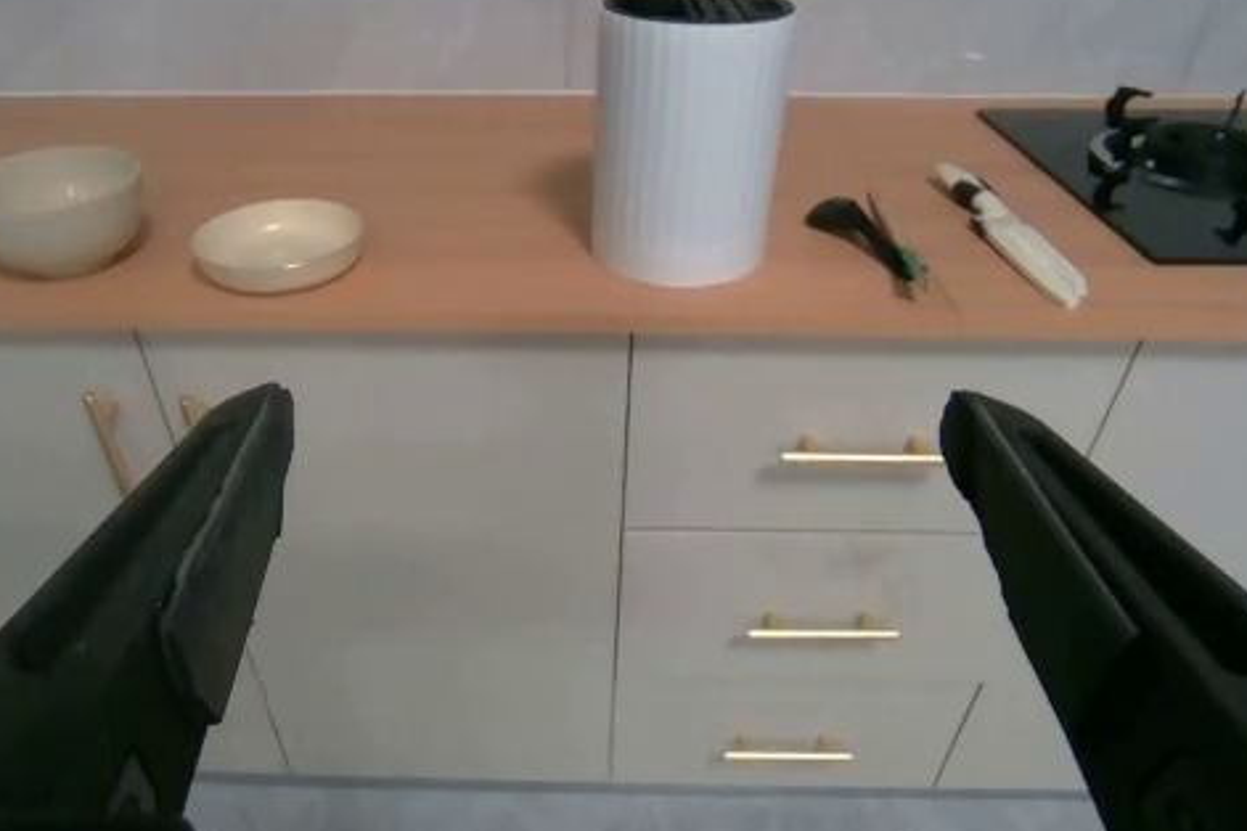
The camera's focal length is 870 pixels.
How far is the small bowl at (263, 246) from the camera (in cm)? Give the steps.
True size ≈ 13.5 cm
Edge pixels: (191, 246), (361, 246)
Size in pixels = 361 - 191 = 170 px
Depth = focal length * true size / size in pixels = 870 * 13.5 / 170 = 69.1 cm
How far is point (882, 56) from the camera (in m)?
1.04
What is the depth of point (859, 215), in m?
0.70
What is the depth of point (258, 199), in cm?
79.2
